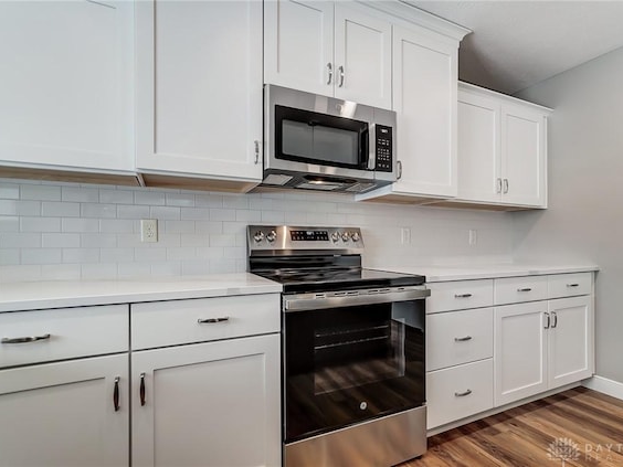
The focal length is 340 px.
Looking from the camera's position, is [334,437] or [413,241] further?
[413,241]

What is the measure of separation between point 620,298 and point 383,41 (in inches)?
94.8

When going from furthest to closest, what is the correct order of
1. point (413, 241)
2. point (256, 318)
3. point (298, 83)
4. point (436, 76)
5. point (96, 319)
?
point (413, 241) → point (436, 76) → point (298, 83) → point (256, 318) → point (96, 319)

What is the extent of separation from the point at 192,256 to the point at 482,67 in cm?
260

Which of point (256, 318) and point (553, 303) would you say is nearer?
point (256, 318)

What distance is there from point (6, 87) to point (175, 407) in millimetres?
1316

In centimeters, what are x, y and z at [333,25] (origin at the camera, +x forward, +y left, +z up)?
(177, -11, 108)

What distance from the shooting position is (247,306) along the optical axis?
1388mm

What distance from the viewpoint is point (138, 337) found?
1223 millimetres

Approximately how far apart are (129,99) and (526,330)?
102 inches

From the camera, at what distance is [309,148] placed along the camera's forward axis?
1719 mm

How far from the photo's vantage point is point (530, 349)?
88.3 inches

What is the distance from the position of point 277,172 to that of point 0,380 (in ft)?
4.09

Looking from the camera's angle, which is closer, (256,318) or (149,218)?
(256,318)

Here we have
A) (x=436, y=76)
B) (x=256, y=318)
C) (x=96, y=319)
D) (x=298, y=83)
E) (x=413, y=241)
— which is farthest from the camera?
(x=413, y=241)

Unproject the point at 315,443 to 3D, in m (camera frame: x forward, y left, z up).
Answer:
(1.48, -0.02, -0.90)

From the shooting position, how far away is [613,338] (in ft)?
7.98

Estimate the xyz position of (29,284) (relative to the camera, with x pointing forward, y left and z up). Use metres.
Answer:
(1.47, 1.20, -0.22)

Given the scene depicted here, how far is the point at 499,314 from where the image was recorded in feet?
6.88

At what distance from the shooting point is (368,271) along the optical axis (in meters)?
2.02

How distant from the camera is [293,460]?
1.44 m

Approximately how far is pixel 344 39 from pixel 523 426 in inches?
95.9

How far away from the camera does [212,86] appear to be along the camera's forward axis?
154 centimetres
